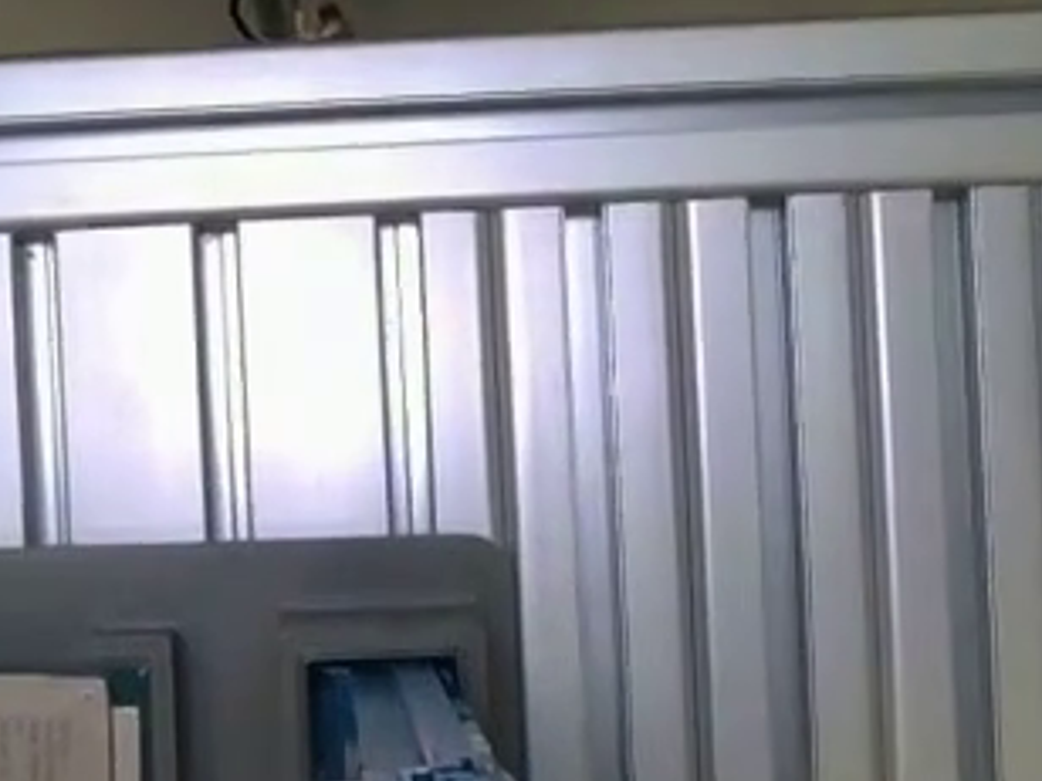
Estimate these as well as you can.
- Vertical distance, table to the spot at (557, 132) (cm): 0.0
